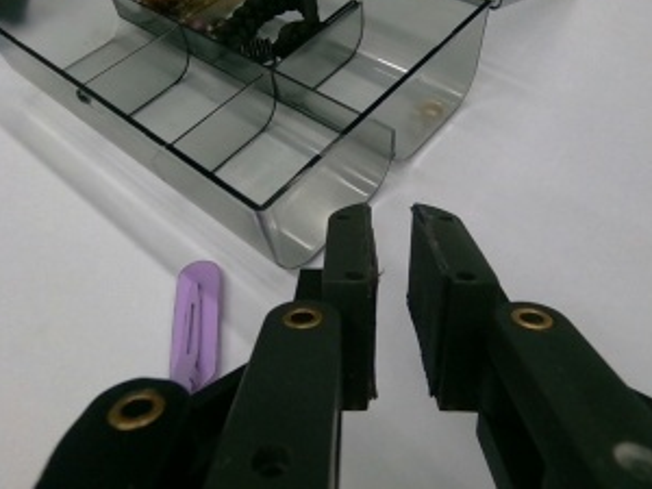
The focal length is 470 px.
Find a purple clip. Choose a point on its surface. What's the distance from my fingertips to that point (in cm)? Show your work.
Where the fingertips would meet: pixel (388, 255), depth ≈ 11.2 cm
Purple clip: pixel (194, 322), depth ≈ 15.3 cm
Ahead = object depth − fingertip depth = 15.3 − 11.2 = 4.1 cm
Right of the fingertips ≈ -6.0 cm
Down from the fingertips ≈ 2.4 cm
Straight-line distance = √(ahead² + right² + down²) = √(4.1² + (-6.0)² + 2.4²) = 7.7 cm
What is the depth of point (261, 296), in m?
0.163
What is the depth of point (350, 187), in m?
0.163
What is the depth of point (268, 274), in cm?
16.7
